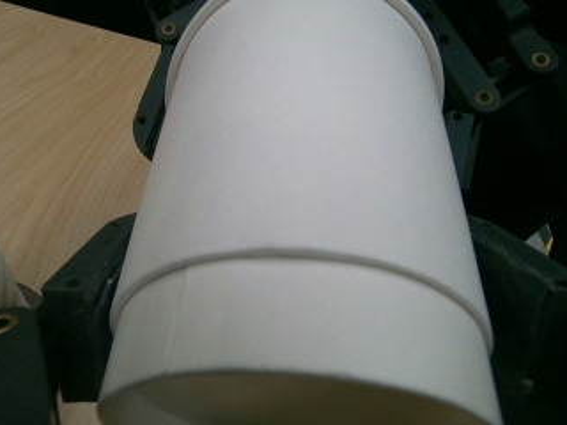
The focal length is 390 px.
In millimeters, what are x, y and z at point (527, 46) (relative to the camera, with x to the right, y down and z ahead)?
(73, -50, 121)

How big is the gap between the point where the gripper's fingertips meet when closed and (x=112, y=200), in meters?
0.218

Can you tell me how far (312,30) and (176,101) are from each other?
3.2 centimetres

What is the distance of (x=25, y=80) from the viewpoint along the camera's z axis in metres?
0.359

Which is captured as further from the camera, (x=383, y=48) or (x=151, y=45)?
(x=151, y=45)

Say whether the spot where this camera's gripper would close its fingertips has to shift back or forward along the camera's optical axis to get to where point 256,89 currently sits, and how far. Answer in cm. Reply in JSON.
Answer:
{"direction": "back", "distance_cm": 4.4}

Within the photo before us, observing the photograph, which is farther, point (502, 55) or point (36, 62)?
point (36, 62)

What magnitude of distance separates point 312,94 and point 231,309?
4.0 cm

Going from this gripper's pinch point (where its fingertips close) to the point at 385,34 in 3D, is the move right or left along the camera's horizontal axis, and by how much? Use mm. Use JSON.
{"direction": "right", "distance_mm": 21}

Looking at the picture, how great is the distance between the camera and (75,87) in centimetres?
36.9

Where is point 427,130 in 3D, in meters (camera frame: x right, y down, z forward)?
(0.028, -0.016, 0.077)

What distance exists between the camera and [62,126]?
32.8 cm

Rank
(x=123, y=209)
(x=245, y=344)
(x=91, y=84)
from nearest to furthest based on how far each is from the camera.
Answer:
(x=245, y=344)
(x=123, y=209)
(x=91, y=84)

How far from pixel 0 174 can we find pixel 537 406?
13.27 inches

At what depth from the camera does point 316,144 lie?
0.063 m

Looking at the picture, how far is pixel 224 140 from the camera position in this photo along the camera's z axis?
0.217 ft

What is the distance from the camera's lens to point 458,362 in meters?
0.055

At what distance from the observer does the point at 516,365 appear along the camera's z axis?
7.3 cm

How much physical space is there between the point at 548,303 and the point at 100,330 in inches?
3.06

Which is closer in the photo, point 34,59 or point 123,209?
point 123,209

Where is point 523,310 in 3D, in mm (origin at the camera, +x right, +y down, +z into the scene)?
(43, 18, 72)

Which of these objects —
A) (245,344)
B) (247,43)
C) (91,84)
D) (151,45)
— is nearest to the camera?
(245,344)

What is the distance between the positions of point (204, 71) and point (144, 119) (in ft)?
0.178

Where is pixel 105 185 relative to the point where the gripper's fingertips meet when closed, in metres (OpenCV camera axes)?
(-0.142, -0.029, 0.181)

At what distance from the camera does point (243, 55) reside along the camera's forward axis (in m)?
0.076

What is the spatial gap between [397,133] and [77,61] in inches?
17.34

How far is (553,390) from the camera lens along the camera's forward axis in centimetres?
7.1
